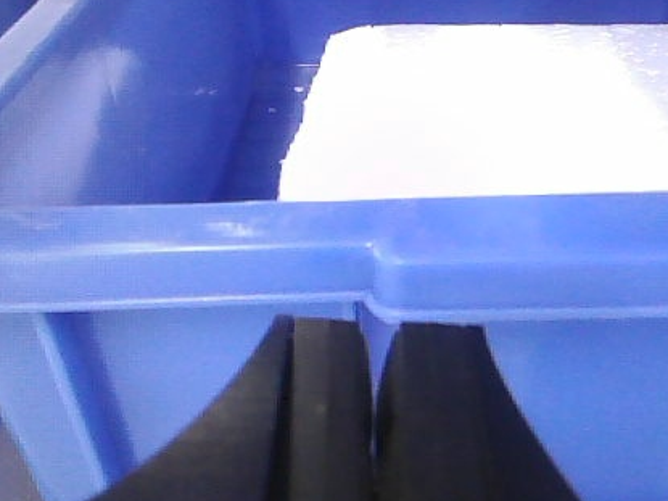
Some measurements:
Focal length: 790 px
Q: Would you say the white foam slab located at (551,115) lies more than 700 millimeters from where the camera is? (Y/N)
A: N.
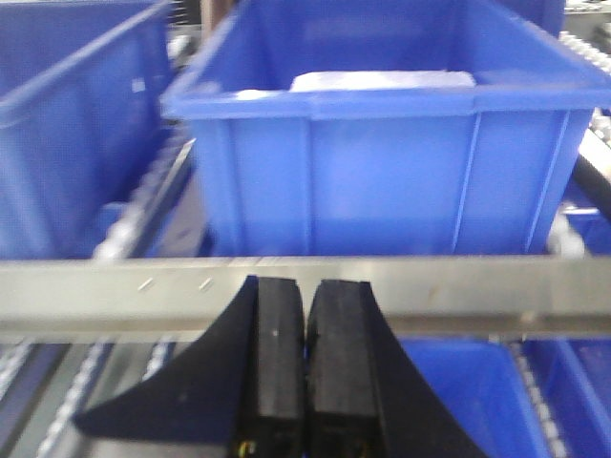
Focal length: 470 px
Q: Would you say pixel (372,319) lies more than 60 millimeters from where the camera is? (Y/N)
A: Y.
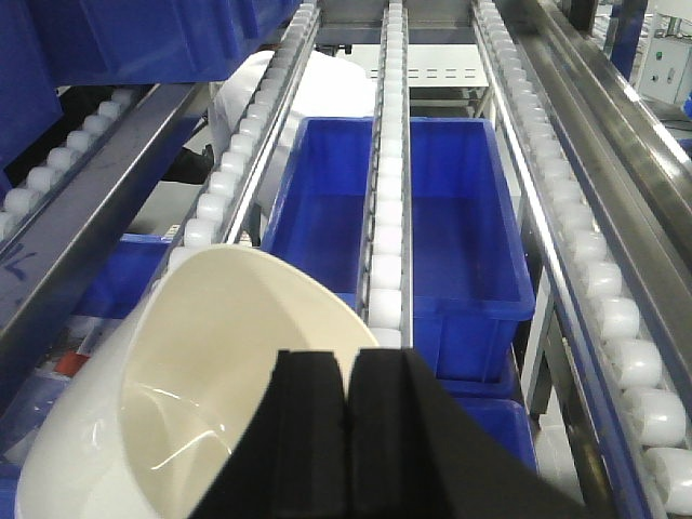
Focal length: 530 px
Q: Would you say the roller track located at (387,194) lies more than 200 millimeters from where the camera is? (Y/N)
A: Y.
